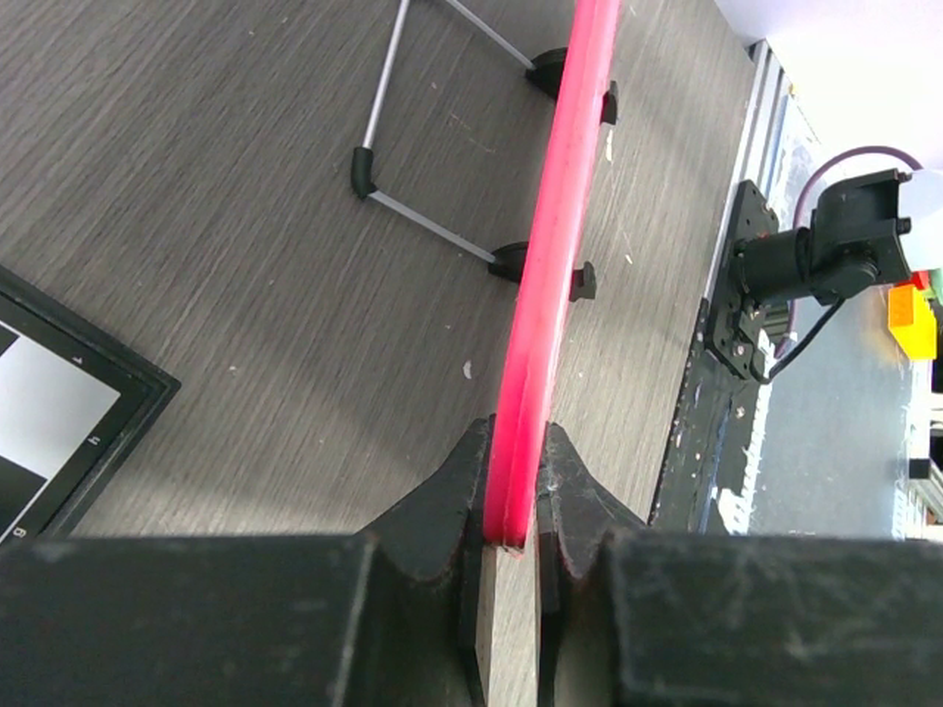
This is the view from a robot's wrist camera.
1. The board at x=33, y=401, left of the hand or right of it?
Should be left.
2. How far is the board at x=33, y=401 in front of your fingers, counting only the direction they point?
4.4 centimetres in the pointing direction.
